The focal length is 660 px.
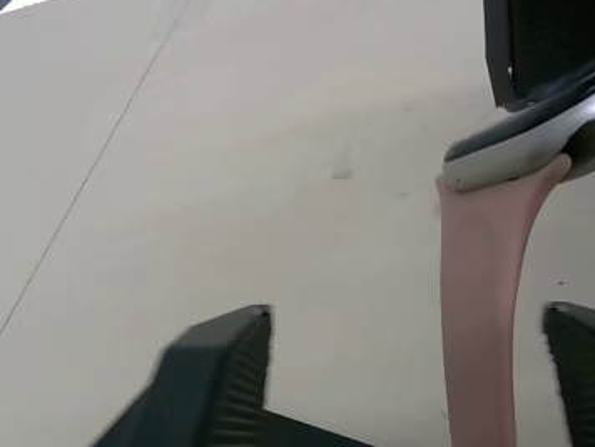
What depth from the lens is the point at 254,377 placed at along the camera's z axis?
0.085 m

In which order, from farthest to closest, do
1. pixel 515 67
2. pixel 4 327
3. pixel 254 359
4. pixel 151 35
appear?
1. pixel 151 35
2. pixel 4 327
3. pixel 515 67
4. pixel 254 359

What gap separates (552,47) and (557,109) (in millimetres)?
40

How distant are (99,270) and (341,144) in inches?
5.04

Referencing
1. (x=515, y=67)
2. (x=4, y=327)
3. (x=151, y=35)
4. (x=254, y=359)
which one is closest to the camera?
(x=254, y=359)

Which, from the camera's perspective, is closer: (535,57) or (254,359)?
(254,359)

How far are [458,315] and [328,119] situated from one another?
0.823 ft

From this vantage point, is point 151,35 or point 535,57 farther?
point 151,35

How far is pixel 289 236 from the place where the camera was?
281mm

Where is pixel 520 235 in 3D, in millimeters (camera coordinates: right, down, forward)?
(30, 2, 87)

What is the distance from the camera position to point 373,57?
374mm

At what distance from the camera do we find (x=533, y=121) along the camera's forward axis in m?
0.085

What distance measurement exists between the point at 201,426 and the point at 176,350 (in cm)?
1.4

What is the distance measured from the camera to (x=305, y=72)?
1.279 feet

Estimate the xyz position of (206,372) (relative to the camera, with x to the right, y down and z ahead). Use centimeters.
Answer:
(-1.0, 1.6, 7.3)

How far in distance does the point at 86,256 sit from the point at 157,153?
8.0cm

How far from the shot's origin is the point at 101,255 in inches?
12.81

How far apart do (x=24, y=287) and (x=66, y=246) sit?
28 mm

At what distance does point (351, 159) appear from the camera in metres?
0.307

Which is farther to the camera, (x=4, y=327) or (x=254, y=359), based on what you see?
(x=4, y=327)

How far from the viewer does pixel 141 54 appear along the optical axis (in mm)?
508

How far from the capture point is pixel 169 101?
1.407ft

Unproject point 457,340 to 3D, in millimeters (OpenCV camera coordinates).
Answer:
(25, 18, 101)
